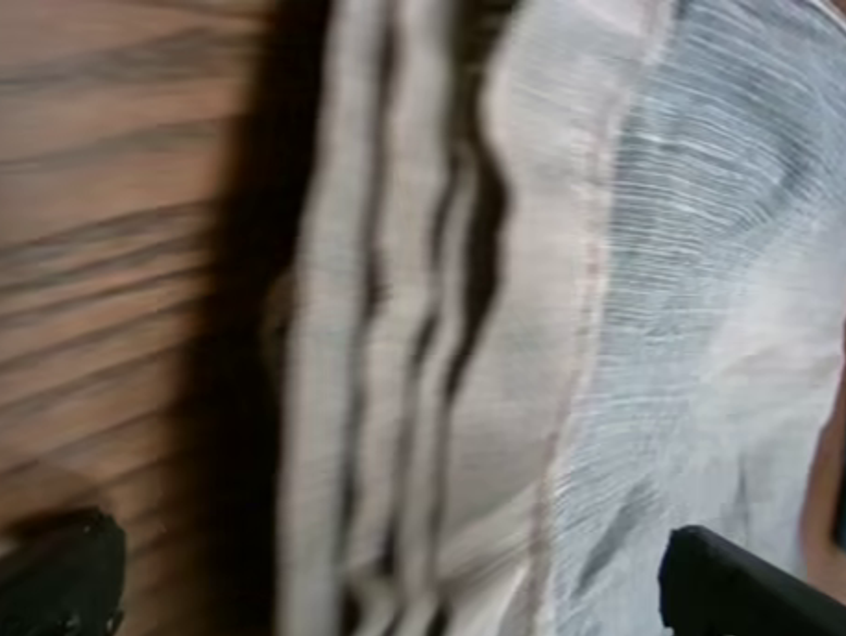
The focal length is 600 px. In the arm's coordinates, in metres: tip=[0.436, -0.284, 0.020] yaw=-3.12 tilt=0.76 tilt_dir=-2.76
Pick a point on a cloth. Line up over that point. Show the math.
Cloth: pixel (608, 163)
Spot straight below the gripper: (390, 546)
Error right in the picture ≈ 0.037 m
Error up in the picture ≈ 0.060 m
Picture right, in the arm's axes = (cos(yaw), sin(yaw)) = (cos(-3.12), sin(-3.12)) = (-1.000, -0.022)
Picture up, in the arm's axes = (-sin(yaw), cos(yaw)) = (0.022, -1.000)
Move = error right * picture right + error up * picture up = 0.037 * (-1.000, -0.022) + 0.060 * (0.022, -1.000) = (-0.036, -0.061) m
New position = tip + move = (0.436, -0.284) + (-0.036, -0.061) = (0.400, -0.345) m
Distance to move = sqrt((-0.036)^2 + (-0.061)^2) = 0.071 m
Lined up already (within 0.02 m)? 0.071 >= 0.02, so no
